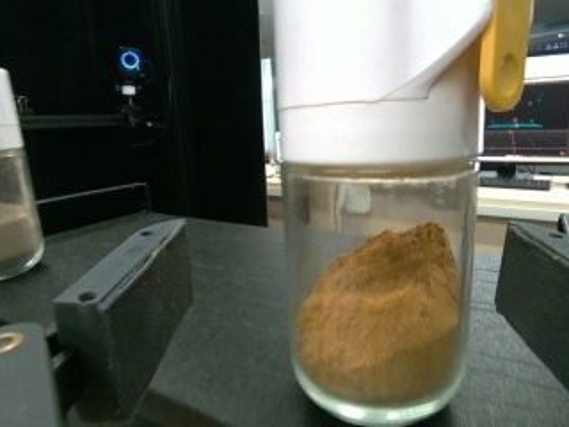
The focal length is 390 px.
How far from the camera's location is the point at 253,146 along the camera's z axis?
5.601 ft

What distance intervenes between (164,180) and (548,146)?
151.0 centimetres

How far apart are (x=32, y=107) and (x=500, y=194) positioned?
1.47 metres

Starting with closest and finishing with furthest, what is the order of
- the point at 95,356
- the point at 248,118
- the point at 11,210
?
the point at 95,356 → the point at 11,210 → the point at 248,118

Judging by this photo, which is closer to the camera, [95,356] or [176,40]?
[95,356]

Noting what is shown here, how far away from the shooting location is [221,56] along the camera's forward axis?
59.04 inches

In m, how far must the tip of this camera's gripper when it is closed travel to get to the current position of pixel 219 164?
1.50

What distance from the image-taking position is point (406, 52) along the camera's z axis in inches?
3.94

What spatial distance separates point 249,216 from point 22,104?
0.93 m

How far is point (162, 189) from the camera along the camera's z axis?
4.587 feet

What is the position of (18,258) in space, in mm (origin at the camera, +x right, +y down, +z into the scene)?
(-158, 27, 240)

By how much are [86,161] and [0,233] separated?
3.715ft

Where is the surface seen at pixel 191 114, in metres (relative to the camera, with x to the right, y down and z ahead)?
(-0.318, -0.339, 1.350)

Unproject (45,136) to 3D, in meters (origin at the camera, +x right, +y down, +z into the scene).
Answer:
(-0.679, -0.221, 1.141)

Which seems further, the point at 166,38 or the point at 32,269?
the point at 166,38

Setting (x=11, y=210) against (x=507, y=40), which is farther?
(x=11, y=210)

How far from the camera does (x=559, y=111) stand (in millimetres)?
1466

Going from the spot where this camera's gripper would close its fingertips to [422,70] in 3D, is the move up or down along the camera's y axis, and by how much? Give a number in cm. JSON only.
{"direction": "up", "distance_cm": 4.5}

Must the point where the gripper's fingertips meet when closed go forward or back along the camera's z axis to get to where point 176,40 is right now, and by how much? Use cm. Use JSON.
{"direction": "forward", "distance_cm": 114.3}

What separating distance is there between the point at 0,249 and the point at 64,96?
1.10 m

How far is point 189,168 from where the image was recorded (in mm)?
1373

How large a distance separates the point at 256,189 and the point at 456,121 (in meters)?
1.67

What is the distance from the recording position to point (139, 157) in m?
1.37

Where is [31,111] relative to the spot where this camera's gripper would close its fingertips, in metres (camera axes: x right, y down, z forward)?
(-0.698, -0.283, 0.971)

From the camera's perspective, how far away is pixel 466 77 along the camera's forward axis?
4.19 inches

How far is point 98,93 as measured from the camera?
1.24 metres

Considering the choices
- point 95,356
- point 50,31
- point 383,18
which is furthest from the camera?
point 50,31
